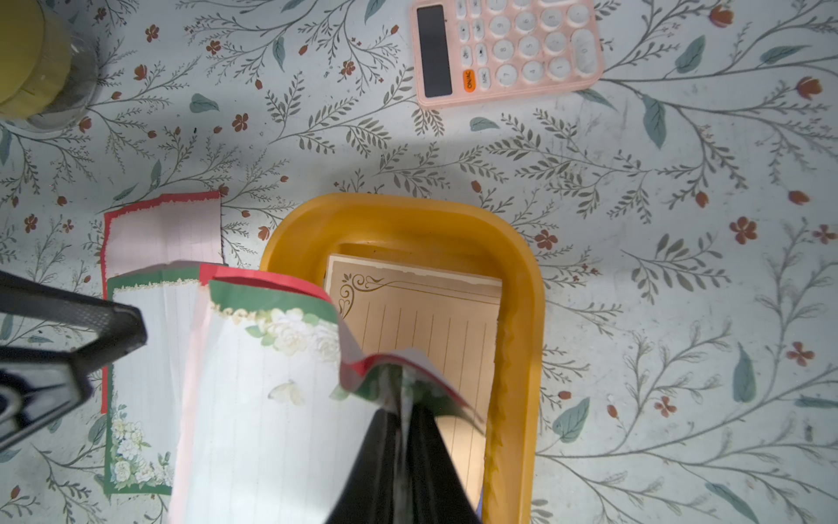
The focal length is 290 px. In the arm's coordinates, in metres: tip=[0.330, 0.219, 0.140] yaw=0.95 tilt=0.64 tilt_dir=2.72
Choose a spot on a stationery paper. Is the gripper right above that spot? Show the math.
Stationery paper: pixel (426, 310)
Spot straight below the gripper: (409, 425)
Gap right in the image ≈ -0.004 m
Gap up in the image ≈ 0.034 m
Image right, in the arm's axes = (cos(yaw), sin(yaw)) = (cos(0.95), sin(0.95)) = (0.582, 0.813)
Image up, in the arm's axes = (-sin(yaw), cos(yaw)) = (-0.813, 0.582)
Move = gap right × image right + gap up × image up = -0.004 × (0.582, 0.813) + 0.034 × (-0.813, 0.582) = (-0.030, 0.017) m
Target = tip + move = (0.330, 0.219) + (-0.030, 0.017) = (0.300, 0.236) m
Length of the move = √((-0.030)² + 0.017²) = 0.034 m
Lined up (within 0.02 m)? 0.034 ≥ 0.02, so no
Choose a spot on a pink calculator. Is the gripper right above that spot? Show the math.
Pink calculator: pixel (493, 49)
Spot straight below the gripper: (409, 425)
Gap right in the image ≈ 0.049 m
Gap up in the image ≈ 0.221 m
Image right, in the arm's axes = (cos(yaw), sin(yaw)) = (cos(0.95), sin(0.95)) = (0.582, 0.813)
Image up, in the arm's axes = (-sin(yaw), cos(yaw)) = (-0.813, 0.582)
Move = gap right × image right + gap up × image up = 0.049 × (0.582, 0.813) + 0.221 × (-0.813, 0.582) = (-0.151, 0.168) m
Target = tip + move = (0.330, 0.219) + (-0.151, 0.168) = (0.179, 0.387) m
Length of the move = √((-0.151)² + 0.168²) = 0.226 m
Lined up (within 0.02 m)? 0.226 ≥ 0.02, so no
